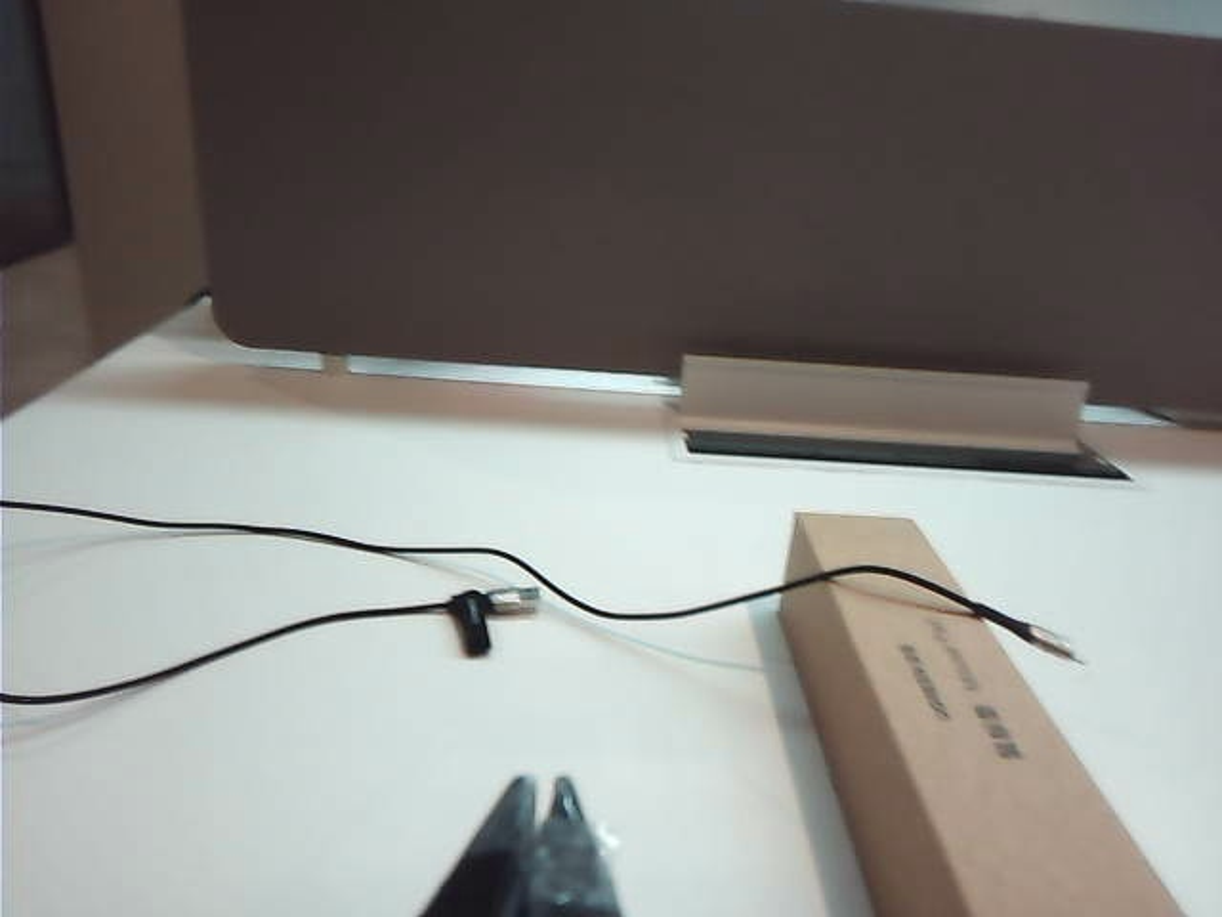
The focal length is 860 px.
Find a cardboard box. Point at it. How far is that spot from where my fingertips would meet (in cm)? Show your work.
Where the fingertips would meet: pixel (542, 808), depth ~ 9.5 cm
Cardboard box: pixel (978, 816), depth ~ 28.1 cm
Forward = object depth - fingertip depth = 28.1 - 9.5 = 18.6 cm
Right of the fingertips ~ 12.3 cm
Down from the fingertips ~ 7.7 cm
Distance = sqrt(forward**2 + right**2 + down**2) = sqrt(18.6**2 + 12.3**2 + 7.7**2) = 23.6 cm
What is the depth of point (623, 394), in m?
0.82
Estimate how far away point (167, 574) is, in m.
0.48
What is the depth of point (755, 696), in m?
0.43
